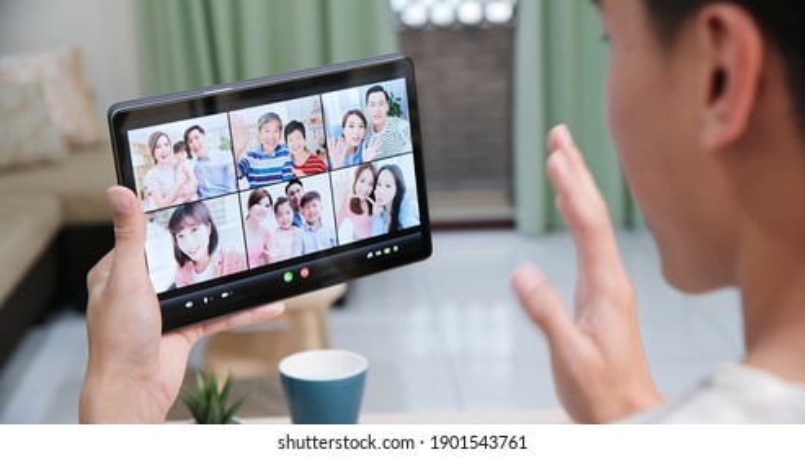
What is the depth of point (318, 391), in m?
0.891
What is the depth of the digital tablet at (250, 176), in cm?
71.2
